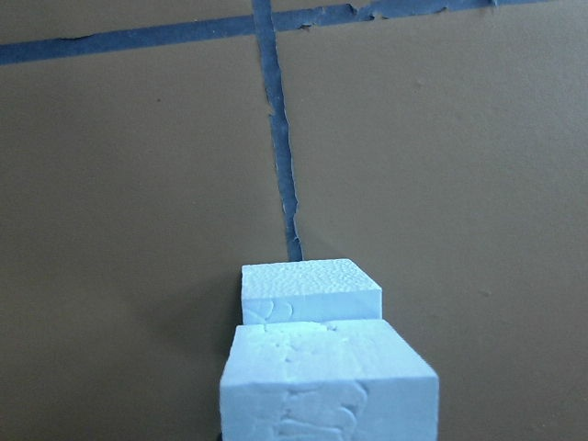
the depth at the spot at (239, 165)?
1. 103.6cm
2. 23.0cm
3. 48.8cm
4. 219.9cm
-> 2
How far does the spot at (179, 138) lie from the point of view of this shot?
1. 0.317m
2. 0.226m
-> 2
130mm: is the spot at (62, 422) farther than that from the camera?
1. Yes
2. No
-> 1
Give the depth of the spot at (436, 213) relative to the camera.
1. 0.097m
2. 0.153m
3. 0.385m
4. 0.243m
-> 4
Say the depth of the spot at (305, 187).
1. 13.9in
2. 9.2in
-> 2
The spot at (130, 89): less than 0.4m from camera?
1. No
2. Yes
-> 2
